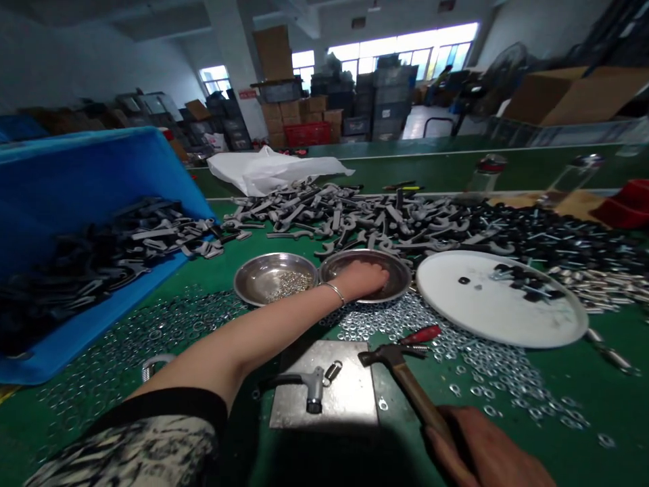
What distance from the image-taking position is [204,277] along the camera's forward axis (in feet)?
1.765

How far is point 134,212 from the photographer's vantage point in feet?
1.896

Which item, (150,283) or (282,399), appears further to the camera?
(150,283)

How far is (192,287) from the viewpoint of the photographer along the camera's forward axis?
1.660ft

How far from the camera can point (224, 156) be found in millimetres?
1083

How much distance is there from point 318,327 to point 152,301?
414 millimetres

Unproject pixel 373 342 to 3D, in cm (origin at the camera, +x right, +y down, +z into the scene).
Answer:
(8.7, 23.9, 37.5)

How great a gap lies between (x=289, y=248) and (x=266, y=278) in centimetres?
17.1

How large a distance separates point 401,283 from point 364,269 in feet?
0.301

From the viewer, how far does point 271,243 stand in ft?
2.187

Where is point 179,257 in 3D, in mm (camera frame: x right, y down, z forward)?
(-438, 57, 603)

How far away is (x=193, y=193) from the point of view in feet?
2.031

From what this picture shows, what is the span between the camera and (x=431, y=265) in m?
0.493

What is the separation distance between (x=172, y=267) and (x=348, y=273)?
20.13 inches

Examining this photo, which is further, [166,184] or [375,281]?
[166,184]

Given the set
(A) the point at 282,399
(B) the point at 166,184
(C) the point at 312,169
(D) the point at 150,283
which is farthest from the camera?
(C) the point at 312,169

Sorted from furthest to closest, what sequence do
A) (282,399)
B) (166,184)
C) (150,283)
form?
(166,184) → (150,283) → (282,399)

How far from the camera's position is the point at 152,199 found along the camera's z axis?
0.613 metres

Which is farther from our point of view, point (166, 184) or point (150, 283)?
point (166, 184)

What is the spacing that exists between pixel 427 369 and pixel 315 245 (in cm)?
44.0

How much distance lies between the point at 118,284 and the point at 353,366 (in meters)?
0.609

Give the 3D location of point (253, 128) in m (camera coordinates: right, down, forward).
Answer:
(-1.346, -2.848, 3.990)

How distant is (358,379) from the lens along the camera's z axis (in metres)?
0.316
